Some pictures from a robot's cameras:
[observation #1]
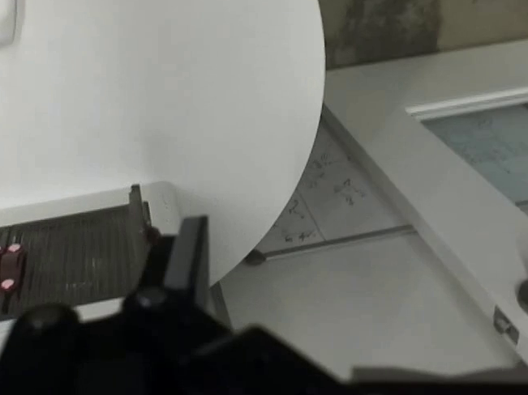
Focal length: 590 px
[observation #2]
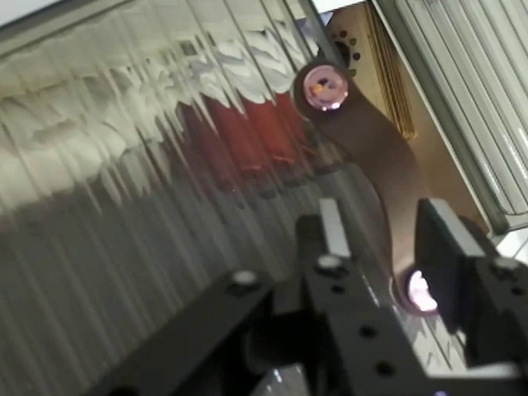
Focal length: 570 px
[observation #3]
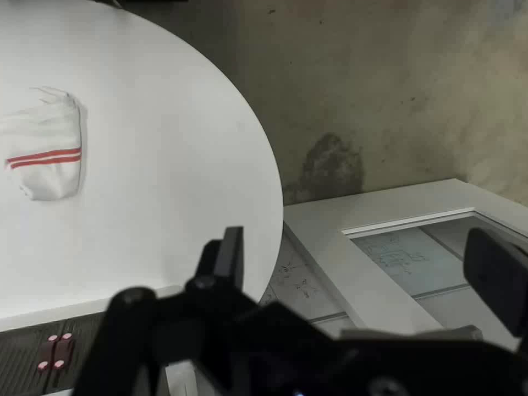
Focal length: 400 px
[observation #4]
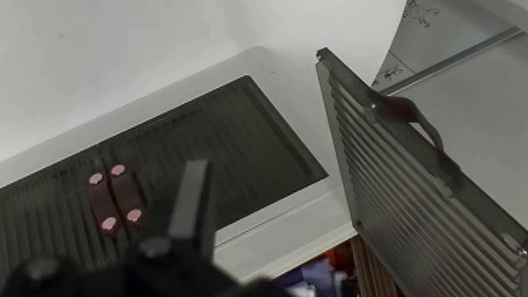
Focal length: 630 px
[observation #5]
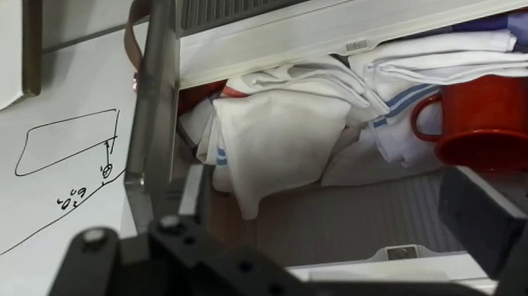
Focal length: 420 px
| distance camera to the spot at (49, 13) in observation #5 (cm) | 113.3 |
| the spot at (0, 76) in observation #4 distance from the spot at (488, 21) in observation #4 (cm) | 77.3 |
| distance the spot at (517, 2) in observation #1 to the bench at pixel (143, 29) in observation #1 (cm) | 121.0 |
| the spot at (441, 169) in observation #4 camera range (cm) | 32.8 |
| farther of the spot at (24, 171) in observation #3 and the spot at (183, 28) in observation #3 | spot at (183, 28) in observation #3 |
